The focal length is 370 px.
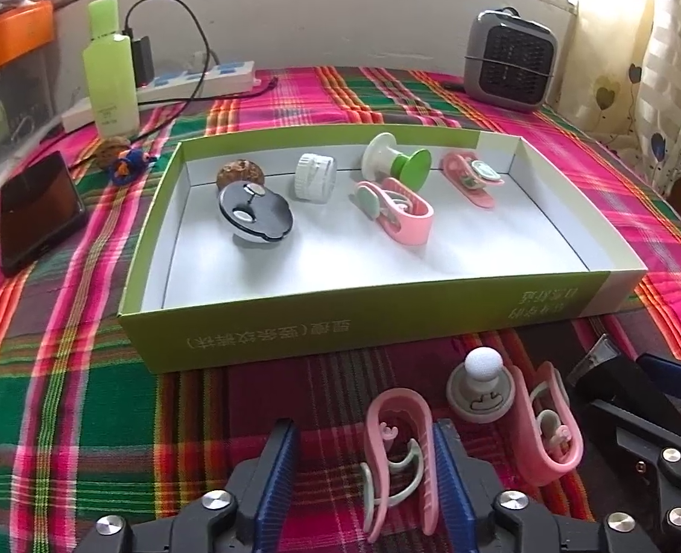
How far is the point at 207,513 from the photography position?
67 mm

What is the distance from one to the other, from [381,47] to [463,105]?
255mm

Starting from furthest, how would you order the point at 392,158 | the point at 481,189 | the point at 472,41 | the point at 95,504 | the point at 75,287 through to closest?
1. the point at 472,41
2. the point at 481,189
3. the point at 392,158
4. the point at 75,287
5. the point at 95,504

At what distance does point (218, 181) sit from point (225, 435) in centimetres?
14.1

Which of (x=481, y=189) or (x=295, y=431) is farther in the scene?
(x=481, y=189)

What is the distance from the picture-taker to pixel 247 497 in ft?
0.244

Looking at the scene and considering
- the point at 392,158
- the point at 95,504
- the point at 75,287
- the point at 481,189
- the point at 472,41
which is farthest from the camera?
the point at 472,41

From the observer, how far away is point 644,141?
0.455m

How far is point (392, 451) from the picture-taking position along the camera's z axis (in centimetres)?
11.8

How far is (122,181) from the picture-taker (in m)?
0.242

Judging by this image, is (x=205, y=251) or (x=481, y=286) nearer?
(x=481, y=286)

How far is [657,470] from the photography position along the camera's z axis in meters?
0.076

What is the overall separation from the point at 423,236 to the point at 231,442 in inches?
5.38

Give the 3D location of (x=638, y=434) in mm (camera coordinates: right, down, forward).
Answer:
(111, 54, 96)

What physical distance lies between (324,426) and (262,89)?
40.5 cm

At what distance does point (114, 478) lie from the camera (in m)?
0.104

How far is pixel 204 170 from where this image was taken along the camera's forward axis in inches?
8.90

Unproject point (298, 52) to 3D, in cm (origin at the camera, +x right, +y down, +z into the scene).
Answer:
(-7.4, -38.0, 54.3)

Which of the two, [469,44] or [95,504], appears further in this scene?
[469,44]

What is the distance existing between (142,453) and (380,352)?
10.3cm

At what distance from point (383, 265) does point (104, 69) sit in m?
0.321

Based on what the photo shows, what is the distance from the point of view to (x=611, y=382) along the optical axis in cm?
11.5

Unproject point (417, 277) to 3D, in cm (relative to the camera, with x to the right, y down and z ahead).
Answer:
(3.7, 0.0, 17.9)
